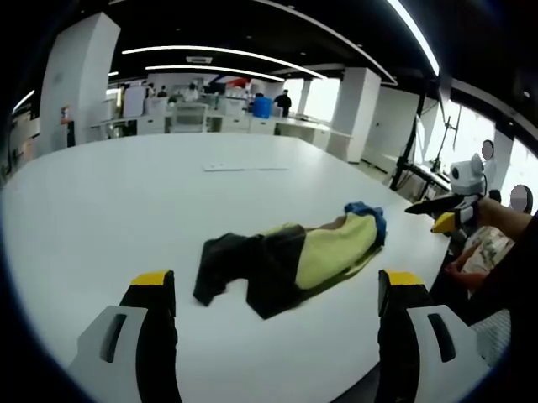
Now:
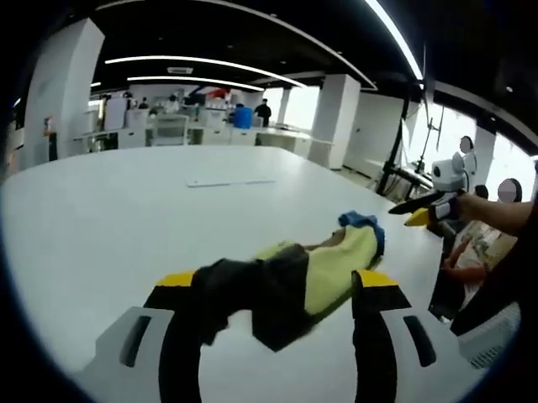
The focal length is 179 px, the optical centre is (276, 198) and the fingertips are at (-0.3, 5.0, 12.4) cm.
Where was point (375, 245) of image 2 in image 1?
[374, 234]
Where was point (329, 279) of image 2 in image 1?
[323, 258]
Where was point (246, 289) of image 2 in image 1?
[246, 260]
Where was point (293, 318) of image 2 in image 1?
[285, 292]
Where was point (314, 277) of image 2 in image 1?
[309, 255]
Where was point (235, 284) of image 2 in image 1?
[236, 255]
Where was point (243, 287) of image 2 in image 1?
[243, 258]
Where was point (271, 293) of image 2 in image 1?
[267, 265]
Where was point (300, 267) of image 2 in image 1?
[296, 245]
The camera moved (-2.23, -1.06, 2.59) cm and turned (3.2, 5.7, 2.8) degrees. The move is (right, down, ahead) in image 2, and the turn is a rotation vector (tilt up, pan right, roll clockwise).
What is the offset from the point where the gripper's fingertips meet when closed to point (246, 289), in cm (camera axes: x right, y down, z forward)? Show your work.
Same point in image 1: (246, 260)
Lens distortion: too large to triangulate
Depth ~ 19.1 cm
Right of the camera ~ -3.5 cm
Down from the camera ~ 10.8 cm
From the fingertips = (right, down, depth) - fingertips = (-3.5, 10.8, 19.1) - (-0.3, 5.0, 12.4) = (-3.2, 5.8, 6.7) cm
Between the fingers? no
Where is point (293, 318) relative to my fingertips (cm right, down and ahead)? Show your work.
Same point in image 1: (285, 292)
Lens distortion: too large to triangulate
Depth ~ 16.7 cm
Right of the camera ~ 1.9 cm
Down from the camera ~ 13.5 cm
From the fingertips = (right, down, depth) - fingertips = (1.9, 13.5, 16.7) - (-0.3, 5.0, 12.4) = (2.2, 8.5, 4.3) cm
Between the fingers? no
